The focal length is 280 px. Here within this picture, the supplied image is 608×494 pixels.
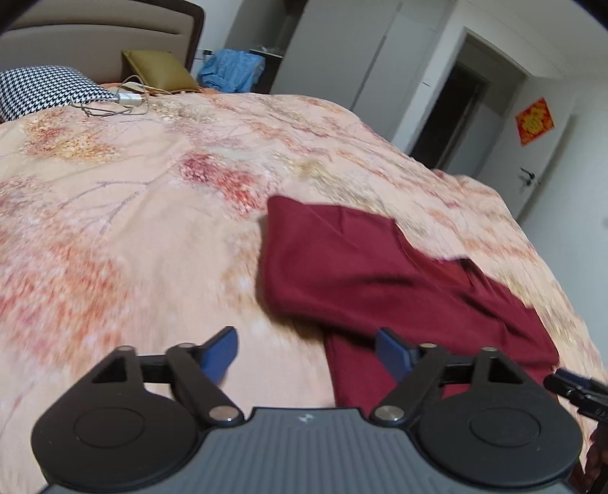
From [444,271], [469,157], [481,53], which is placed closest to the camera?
[444,271]

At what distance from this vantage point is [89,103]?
39.4 cm

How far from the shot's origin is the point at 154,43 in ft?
3.382

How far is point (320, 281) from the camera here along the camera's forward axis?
0.237m

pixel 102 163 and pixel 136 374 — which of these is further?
pixel 102 163

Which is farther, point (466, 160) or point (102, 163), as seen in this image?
point (466, 160)

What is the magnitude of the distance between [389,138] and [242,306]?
277.5 cm

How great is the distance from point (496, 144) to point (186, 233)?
3090 mm

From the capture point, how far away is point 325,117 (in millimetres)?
1231

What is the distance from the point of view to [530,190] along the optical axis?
5.578 feet

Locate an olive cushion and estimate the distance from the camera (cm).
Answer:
(159, 68), 103.8 cm

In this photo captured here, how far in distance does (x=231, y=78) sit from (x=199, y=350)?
8.327 feet

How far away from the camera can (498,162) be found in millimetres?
2182

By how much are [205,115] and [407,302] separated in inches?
25.30

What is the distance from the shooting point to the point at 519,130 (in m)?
1.885

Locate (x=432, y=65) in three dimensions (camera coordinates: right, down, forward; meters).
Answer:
(1.205, -1.902, 2.023)

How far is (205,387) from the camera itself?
0.230 ft

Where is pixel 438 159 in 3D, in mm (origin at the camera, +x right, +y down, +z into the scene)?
(2034, -1610, 3828)

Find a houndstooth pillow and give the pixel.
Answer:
[41, 89]
